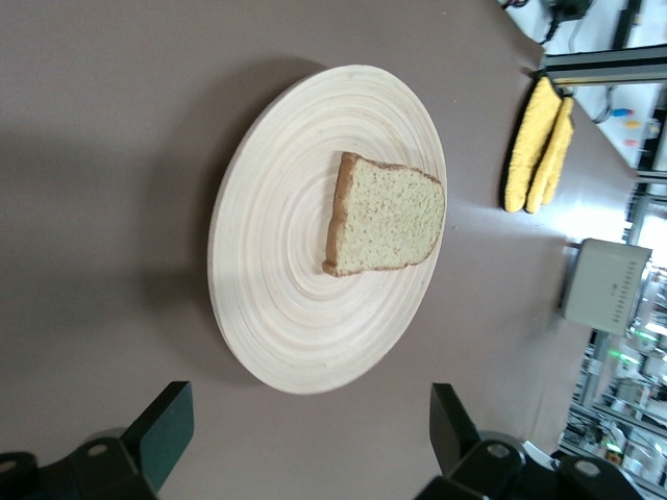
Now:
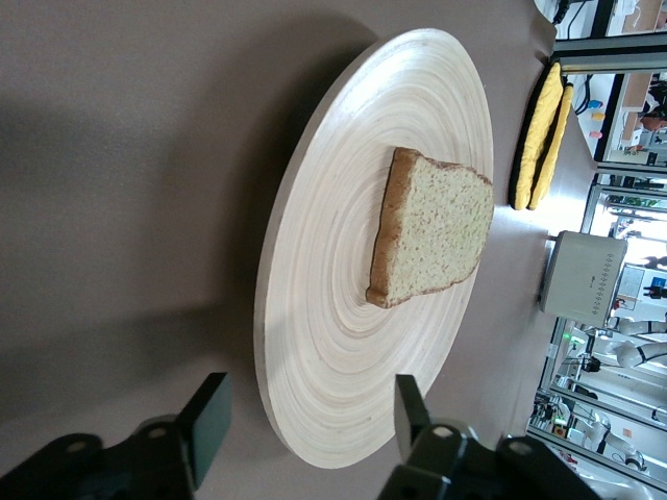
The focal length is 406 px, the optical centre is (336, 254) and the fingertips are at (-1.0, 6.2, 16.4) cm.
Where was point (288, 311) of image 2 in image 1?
[240, 267]
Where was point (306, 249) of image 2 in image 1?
[257, 222]
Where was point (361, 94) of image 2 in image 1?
[296, 112]
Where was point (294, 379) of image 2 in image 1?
[249, 319]
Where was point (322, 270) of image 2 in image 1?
[276, 241]
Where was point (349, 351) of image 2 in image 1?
[306, 309]
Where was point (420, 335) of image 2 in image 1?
[380, 308]
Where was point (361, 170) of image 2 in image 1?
[309, 168]
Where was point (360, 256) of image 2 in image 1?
[314, 235]
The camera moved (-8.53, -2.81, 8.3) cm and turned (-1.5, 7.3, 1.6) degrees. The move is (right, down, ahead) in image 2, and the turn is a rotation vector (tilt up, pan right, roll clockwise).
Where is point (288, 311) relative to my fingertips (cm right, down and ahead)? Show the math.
Same point in image 1: (240, 267)
Lens distortion: small
With the camera's turn undone = (240, 267) rotated by (1.5, -7.3, -1.6) degrees = (184, 260)
Disparity in x = 184 - 288 = -104 px
Pixels from centre = 184 - 336 = -152 px
Depth = (focal length · move right - pixels from centre · move ahead) / disparity = (406 · (-8.53) - (-152) · 8.3) / (-104) = (-3463.18 - (-1261.6)) / (-104) = -2201.58 / (-104) = 21.2 cm
Right of the camera = (x - centre x) · depth / focal length = (288 - 336) · 21.2 / 406 = -2.5 cm
Down from the camera = (y - centre y) · depth / focal length = (311 - 254) · 21.2 / 406 = 3.0 cm
From the fingertips = (right, down, depth) - fingertips = (-2.5, 3.0, 21.2) - (-1.0, 6.2, 16.4) = (-1.5, -3.2, 4.8) cm
If I closed now, would that point be between the fingertips? no
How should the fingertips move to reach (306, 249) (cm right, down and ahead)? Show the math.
Same point in image 1: (257, 222)
Lens distortion: small
With the camera's turn undone = (257, 222) rotated by (1.5, -7.3, -1.6) degrees = (200, 213)
Disparity in x = 200 - 306 = -106 px
Pixels from centre = 200 - 336 = -136 px
Depth = (focal length · move right - pixels from centre · move ahead) / disparity = (406 · (-8.53) - (-136) · 8.3) / (-106) = (-3463.18 - (-1128.8)) / (-106) = -2334.38 / (-106) = 22.0 cm
Right of the camera = (x - centre x) · depth / focal length = (306 - 336) · 22.0 / 406 = -1.6 cm
Down from the camera = (y - centre y) · depth / focal length = (249 - 254) · 22.0 / 406 = -0.3 cm
From the fingertips = (right, down, depth) - fingertips = (-1.6, -0.3, 22.0) - (-1.0, 6.2, 16.4) = (-0.6, -6.5, 5.6) cm
If I closed now, would that point be between the fingertips? no
